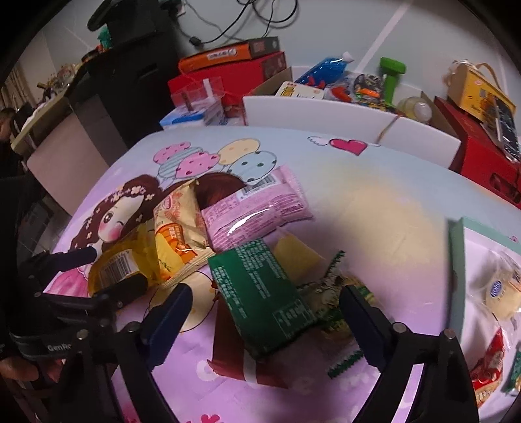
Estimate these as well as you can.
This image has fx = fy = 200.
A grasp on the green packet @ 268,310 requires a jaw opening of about 4 centimetres.
